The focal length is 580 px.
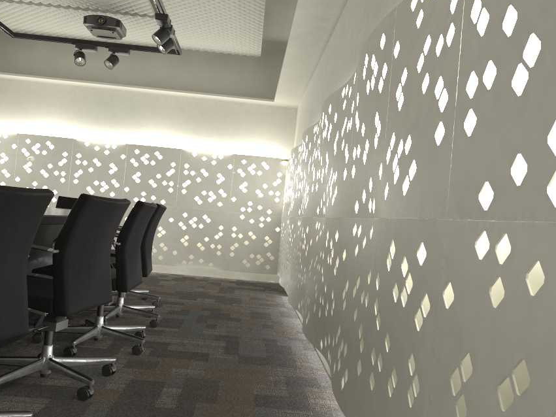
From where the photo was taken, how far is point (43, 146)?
636 centimetres

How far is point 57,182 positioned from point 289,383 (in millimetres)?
4654

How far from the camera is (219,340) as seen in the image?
336 cm

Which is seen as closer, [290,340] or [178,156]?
[290,340]

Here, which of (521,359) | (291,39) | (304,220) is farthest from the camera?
(291,39)

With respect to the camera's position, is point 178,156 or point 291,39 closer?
point 291,39

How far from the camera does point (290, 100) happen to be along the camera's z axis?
6265 millimetres

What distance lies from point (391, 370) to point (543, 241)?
0.77 meters

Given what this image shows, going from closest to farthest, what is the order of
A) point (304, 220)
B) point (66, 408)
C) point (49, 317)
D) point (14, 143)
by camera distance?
point (66, 408) → point (49, 317) → point (304, 220) → point (14, 143)

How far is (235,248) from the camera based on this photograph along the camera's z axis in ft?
21.2

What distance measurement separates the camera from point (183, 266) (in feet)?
21.6

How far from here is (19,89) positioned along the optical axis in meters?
6.51

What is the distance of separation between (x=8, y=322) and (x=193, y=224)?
492 centimetres

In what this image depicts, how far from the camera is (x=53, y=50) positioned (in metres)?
6.54

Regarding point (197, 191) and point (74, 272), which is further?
point (197, 191)

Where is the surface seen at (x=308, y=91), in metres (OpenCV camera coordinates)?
(0.29, -1.09, 5.39)

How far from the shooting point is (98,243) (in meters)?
2.27

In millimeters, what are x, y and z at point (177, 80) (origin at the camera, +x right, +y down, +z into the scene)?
(-1151, -1469, 6608)

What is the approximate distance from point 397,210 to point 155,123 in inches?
216

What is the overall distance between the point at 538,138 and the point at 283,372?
7.06 ft

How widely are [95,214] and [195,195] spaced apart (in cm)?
429

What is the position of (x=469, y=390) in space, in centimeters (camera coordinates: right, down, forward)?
(32, 31, 98)

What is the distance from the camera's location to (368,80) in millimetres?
2049
